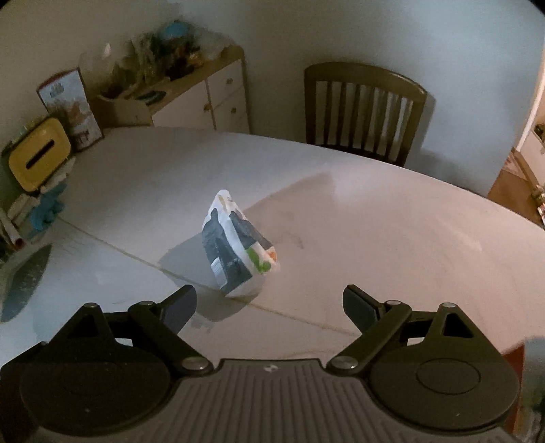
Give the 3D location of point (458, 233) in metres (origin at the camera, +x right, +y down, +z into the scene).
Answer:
(0.279, 0.008, 0.303)

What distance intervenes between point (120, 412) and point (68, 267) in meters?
0.397

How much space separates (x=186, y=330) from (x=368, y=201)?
11.62 inches

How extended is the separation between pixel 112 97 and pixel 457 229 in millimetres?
935

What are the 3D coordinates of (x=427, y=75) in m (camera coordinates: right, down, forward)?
(0.607, -0.587, 0.713)

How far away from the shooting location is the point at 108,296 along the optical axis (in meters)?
0.276

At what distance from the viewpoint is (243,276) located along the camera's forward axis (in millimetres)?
250

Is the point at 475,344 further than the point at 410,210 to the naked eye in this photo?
No

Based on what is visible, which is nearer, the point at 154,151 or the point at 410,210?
the point at 410,210

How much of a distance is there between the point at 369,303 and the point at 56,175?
2.302 ft

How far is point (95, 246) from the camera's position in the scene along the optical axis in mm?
329

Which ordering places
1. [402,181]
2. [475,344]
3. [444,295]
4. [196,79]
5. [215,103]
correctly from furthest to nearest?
[215,103], [196,79], [402,181], [444,295], [475,344]

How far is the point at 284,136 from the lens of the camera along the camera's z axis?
117.8cm

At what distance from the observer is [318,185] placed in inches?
14.81

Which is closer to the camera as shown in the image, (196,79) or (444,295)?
(444,295)

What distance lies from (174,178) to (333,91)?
72.8 cm

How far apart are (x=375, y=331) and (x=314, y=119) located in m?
0.980

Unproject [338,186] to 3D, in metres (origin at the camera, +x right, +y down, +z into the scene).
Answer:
(0.102, -0.063, 0.373)

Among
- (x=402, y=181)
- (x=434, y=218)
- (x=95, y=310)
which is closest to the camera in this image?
(x=95, y=310)

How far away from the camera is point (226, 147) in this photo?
45.7 centimetres

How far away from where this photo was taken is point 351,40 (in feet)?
2.401

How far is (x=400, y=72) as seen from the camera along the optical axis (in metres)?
0.755

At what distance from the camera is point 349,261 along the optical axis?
0.962ft
